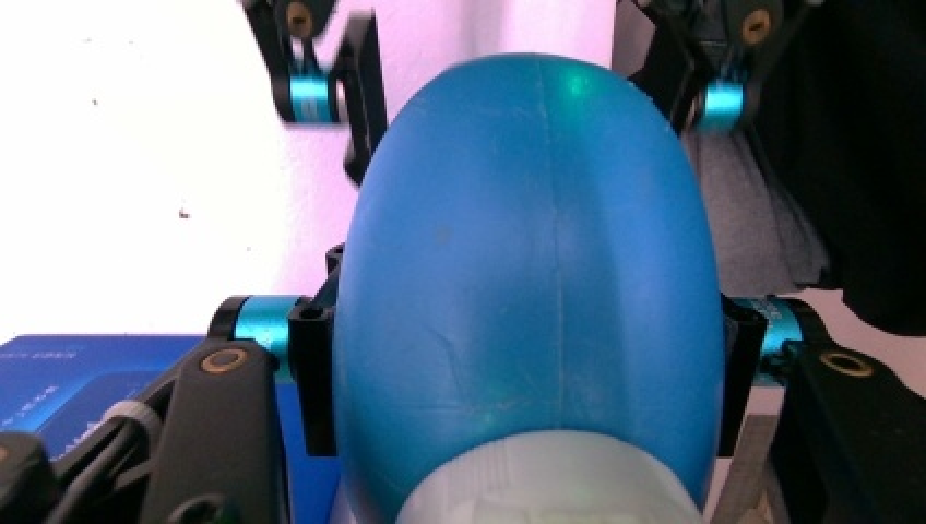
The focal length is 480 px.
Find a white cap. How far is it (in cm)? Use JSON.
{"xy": [560, 477], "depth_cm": 5.2}
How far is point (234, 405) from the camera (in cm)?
6.3
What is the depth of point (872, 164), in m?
0.306
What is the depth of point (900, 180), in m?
0.300
